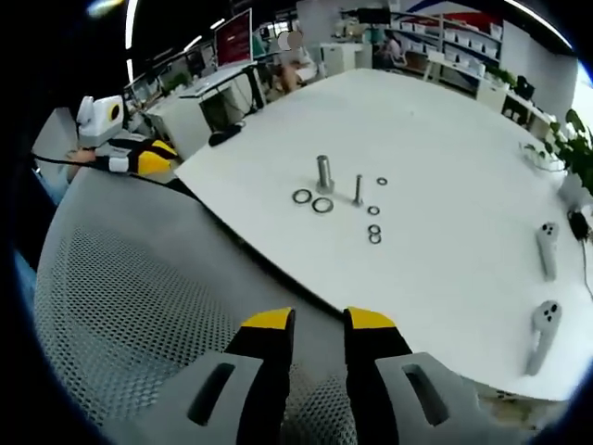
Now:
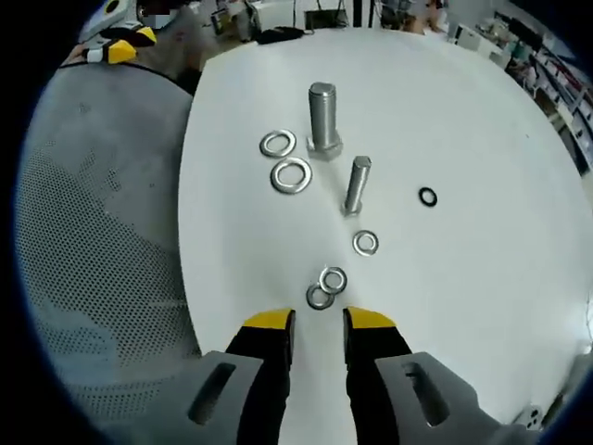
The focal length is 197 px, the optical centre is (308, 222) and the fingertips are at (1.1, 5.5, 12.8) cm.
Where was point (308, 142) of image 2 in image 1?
[315, 188]
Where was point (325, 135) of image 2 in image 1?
[326, 180]
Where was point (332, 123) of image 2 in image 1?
[328, 173]
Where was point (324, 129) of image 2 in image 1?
[326, 177]
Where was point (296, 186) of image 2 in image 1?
[329, 208]
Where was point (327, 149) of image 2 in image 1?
[329, 187]
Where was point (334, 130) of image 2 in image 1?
[329, 176]
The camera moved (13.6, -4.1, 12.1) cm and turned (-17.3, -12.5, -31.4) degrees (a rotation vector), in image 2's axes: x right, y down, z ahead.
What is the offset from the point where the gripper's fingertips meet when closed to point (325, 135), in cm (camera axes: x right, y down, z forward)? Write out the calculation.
Same point in image 1: (326, 180)
Lens distortion: small
Without the rotation = (326, 180) rotated by (17.3, 12.5, 31.4) degrees = (415, 142)
Parallax in x = 415 - 325 = 90 px
Pixels from centre = 415 - 308 = 107 px
Depth = (focal length · move right - pixels from centre · move ahead) / parallax = (197 · 13.6 - 107 · 12.1) / 90 = (2679.2 - 1294.7) / 90 = 1384.5 / 90 = 15.4 cm
Right of the camera ≈ 1.4 cm
Down from the camera ≈ -7.3 cm
Offset = (right, down, depth) - fingertips = (1.4, -7.3, 15.4) - (1.1, 5.5, 12.8) = (0.3, -12.8, 2.6) cm
Between the fingers? no
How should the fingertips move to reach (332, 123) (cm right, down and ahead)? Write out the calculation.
Same point in image 1: (328, 173)
Lens distortion: small
Without the rotation = (328, 173) rotated by (17.3, 12.5, 31.4) degrees = (422, 135)
Parallax in x = 422 - 332 = 90 px
Pixels from centre = 422 - 308 = 114 px
Depth = (focal length · move right - pixels from centre · move ahead) / parallax = (197 · 13.6 - 114 · 12.1) / 90 = (2679.2 - 1379.4) / 90 = 1299.8 / 90 = 14.4 cm
Right of the camera ≈ 1.9 cm
Down from the camera ≈ -8.0 cm
Offset = (right, down, depth) - fingertips = (1.9, -8.0, 14.4) - (1.1, 5.5, 12.8) = (0.8, -13.5, 1.6) cm
Between the fingers? no
